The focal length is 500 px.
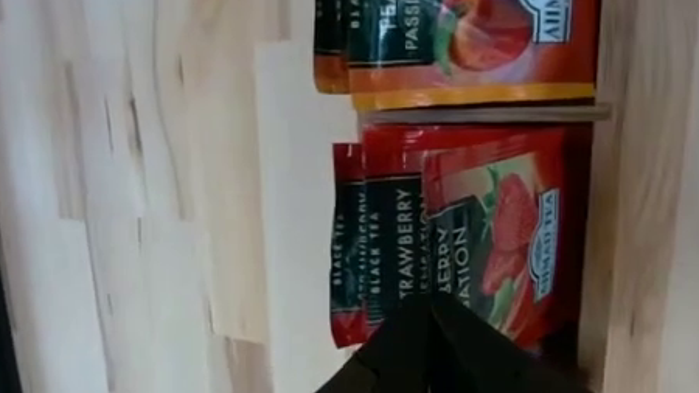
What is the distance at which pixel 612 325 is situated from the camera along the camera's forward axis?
0.180 m

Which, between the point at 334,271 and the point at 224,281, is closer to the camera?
the point at 334,271

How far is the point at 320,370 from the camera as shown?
246 millimetres

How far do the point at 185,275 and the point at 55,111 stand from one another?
12.6cm

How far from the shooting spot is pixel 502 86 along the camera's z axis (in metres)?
0.143

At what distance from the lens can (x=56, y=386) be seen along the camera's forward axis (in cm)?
35.2

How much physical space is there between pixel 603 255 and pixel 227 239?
0.176 metres

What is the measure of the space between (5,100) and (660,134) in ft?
1.170

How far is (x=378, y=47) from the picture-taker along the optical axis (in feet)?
0.443

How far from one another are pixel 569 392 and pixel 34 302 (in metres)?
0.376

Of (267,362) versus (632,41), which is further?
(267,362)

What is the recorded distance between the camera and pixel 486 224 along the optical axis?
14.5cm

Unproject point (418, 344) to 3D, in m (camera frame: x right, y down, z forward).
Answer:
(0.011, 0.023, 0.078)

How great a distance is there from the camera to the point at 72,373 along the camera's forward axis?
34.1 cm

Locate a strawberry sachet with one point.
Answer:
[482,241]

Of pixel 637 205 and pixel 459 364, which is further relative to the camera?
pixel 637 205

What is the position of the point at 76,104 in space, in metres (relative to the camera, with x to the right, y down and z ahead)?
(-0.153, -0.051, 0.297)

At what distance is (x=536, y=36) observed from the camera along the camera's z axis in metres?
0.140
